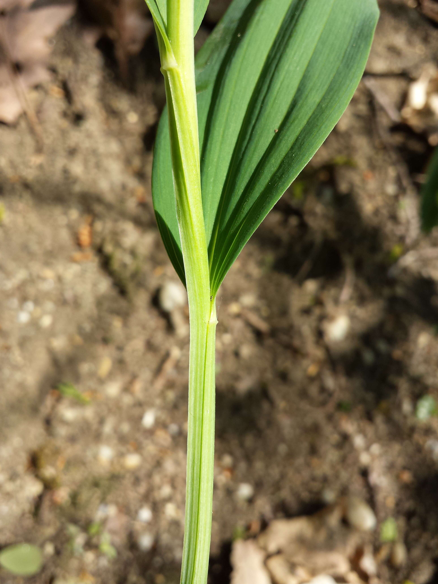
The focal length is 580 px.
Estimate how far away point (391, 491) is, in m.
0.149
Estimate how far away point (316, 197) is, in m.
0.176
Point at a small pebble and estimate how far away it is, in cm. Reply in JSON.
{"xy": [360, 514], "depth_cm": 14.4}
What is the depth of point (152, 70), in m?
0.173
